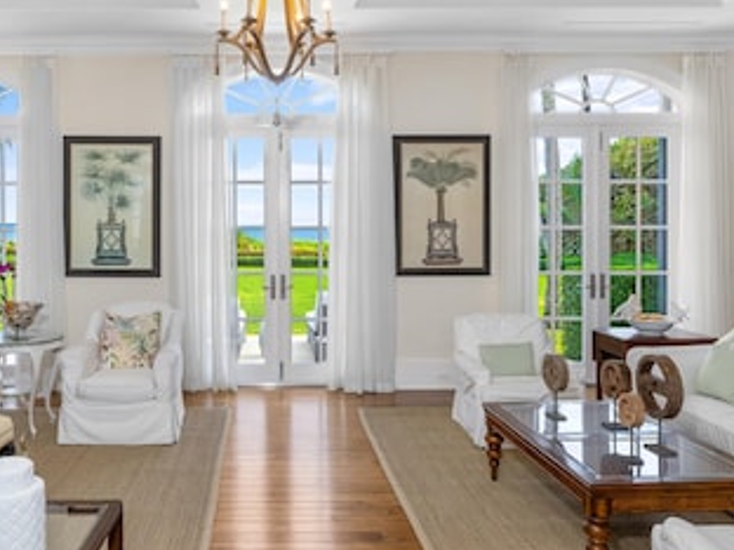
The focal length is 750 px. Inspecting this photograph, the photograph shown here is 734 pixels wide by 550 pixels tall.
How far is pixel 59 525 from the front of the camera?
233 cm

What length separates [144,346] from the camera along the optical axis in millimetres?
5265

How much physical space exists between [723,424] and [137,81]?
4.92 m

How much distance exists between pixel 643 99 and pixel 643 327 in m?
2.19

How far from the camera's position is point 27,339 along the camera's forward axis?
17.1 feet

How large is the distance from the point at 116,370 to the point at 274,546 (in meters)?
2.13

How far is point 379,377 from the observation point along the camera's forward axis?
6.46 m

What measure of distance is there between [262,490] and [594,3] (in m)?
4.20

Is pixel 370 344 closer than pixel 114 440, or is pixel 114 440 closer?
pixel 114 440

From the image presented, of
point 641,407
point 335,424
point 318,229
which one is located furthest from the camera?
point 318,229

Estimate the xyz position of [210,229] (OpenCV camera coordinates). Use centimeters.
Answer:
(-134, -39, 618)

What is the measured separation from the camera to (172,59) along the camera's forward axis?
613cm

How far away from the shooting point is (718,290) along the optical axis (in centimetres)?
674

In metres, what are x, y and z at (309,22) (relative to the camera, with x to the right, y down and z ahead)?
(-0.27, -1.17, 3.37)

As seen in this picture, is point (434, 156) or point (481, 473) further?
point (434, 156)

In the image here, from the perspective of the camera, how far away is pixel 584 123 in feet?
22.2

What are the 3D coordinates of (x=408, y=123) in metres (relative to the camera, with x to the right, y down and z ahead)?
(0.33, -1.32, 6.45)

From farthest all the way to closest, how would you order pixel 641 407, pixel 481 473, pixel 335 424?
pixel 335 424 > pixel 481 473 > pixel 641 407

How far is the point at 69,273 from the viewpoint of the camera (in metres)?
6.15

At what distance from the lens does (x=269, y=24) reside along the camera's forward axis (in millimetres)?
5803

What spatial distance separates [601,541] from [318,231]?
3883mm

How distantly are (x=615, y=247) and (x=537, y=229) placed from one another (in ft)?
2.53
